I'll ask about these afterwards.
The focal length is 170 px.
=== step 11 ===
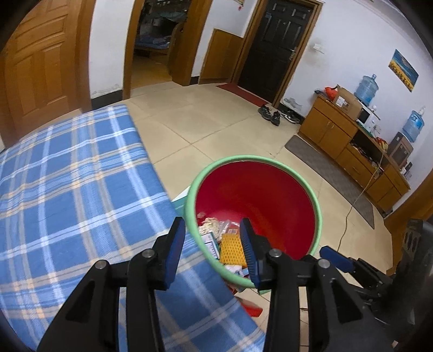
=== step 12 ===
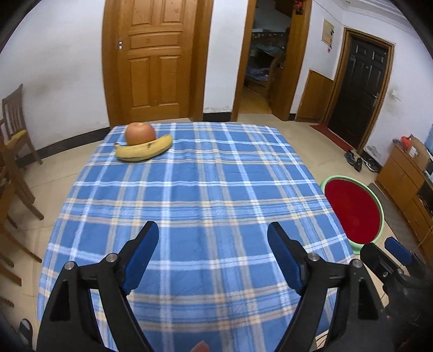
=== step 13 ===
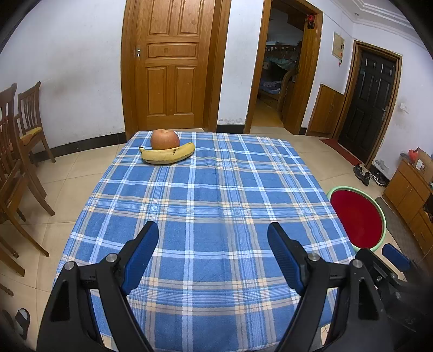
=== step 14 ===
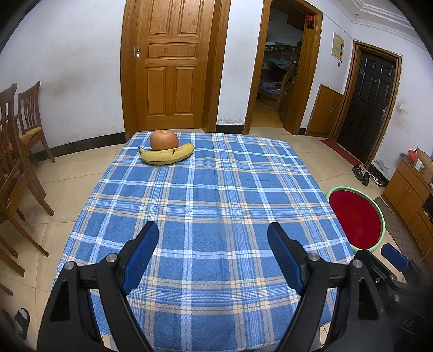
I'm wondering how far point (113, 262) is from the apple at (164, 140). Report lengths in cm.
roughly 35.7 cm
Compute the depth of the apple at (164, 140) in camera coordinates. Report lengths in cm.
roughly 38.7 cm
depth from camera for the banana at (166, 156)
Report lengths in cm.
roughly 37.2 cm
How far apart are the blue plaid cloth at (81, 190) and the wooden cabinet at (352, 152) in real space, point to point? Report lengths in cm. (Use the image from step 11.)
roughly 209.5 cm
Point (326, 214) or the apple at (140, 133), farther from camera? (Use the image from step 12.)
the apple at (140, 133)
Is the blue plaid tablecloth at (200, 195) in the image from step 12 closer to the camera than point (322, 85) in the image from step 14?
yes
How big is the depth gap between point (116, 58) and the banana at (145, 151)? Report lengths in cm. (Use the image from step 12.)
roughly 75.2 cm
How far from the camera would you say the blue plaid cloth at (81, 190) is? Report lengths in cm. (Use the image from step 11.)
roughly 16.7 cm
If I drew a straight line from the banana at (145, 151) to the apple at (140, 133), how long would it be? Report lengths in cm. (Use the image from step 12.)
roughly 4.6 cm
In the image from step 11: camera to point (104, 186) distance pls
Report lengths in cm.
roughly 18.2 cm
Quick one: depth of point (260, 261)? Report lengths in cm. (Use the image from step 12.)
roughly 20.5 cm
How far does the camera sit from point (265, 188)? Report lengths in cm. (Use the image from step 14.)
roughly 35.9 cm
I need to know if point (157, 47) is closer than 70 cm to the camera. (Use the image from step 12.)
no
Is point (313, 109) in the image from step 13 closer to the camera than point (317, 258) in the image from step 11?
no
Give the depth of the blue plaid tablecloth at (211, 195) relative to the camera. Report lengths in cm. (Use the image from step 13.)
roughly 32.5 cm
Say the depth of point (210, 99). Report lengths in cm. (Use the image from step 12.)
roughly 161.3 cm
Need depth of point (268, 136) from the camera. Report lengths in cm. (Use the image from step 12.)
roughly 47.8 cm
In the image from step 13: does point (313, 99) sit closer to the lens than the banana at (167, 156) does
no
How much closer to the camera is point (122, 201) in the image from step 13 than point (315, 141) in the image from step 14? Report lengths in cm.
193.7 cm
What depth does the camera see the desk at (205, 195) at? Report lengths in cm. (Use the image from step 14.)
roughly 32.6 cm
